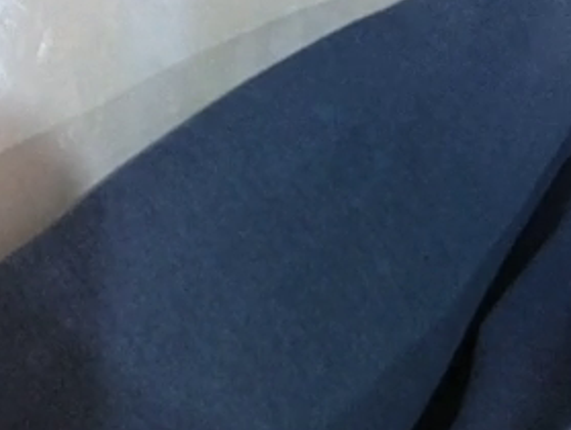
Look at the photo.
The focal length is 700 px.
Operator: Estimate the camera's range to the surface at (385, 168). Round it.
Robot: 0.13 m.
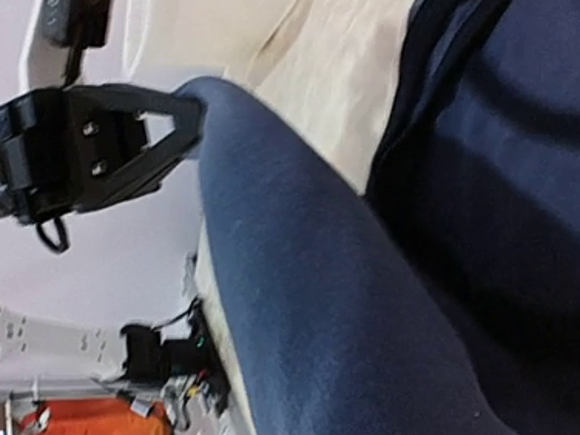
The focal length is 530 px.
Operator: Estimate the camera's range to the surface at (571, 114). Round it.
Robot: 0.20 m.
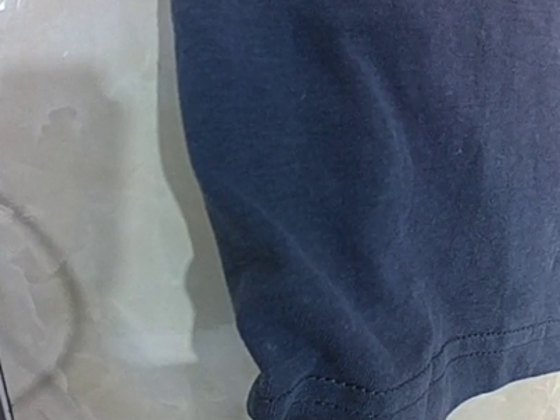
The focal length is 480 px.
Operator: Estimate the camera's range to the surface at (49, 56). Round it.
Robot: 0.10 m.
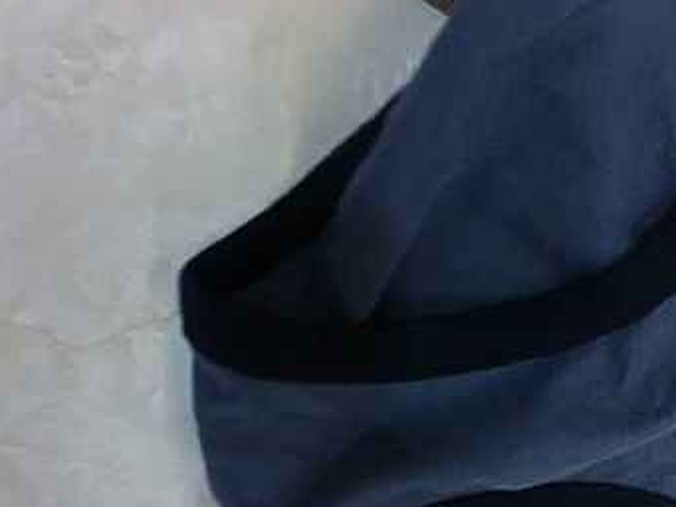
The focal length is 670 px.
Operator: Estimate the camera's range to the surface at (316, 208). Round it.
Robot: 0.17 m.
